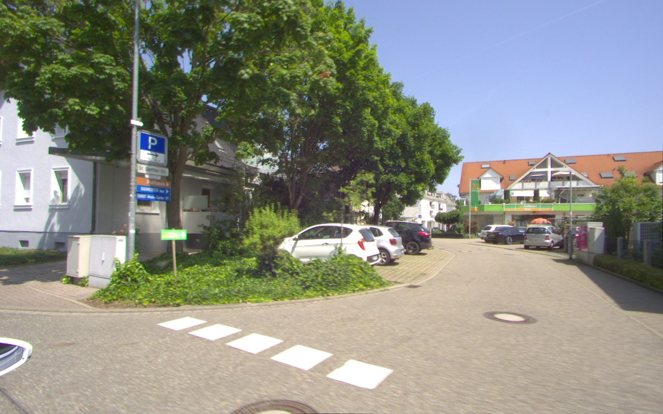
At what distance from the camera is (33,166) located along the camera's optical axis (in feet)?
46.3

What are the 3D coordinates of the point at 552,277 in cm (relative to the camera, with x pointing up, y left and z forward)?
(-187, -663, 1018)

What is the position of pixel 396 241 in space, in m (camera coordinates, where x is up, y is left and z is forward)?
(-1.02, -2.42, 12.62)

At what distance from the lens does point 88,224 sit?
42.3 ft

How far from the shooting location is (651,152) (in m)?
47.9

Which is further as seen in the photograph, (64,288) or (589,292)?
(589,292)

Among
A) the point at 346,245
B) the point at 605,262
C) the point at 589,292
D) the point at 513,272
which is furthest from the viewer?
the point at 605,262

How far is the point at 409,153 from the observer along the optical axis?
20.2 m

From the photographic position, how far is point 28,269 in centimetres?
977

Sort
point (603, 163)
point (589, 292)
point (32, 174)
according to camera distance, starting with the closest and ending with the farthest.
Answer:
point (589, 292) → point (32, 174) → point (603, 163)

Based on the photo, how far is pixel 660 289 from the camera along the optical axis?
8185mm

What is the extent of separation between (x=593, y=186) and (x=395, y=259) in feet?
132

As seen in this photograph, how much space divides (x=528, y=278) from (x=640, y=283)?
2694 millimetres

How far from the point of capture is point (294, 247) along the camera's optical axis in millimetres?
11000

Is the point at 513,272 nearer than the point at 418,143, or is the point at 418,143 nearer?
the point at 513,272

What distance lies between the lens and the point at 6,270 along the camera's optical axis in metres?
9.46

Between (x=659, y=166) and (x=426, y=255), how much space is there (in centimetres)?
4436

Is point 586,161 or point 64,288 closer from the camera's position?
point 64,288

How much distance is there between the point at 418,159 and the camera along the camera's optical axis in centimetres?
1920

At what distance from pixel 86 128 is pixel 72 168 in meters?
7.38

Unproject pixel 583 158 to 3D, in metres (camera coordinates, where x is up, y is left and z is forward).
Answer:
(7.99, -37.86, 50.94)

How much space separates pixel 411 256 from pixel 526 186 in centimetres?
3983

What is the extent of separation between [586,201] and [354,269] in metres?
41.5
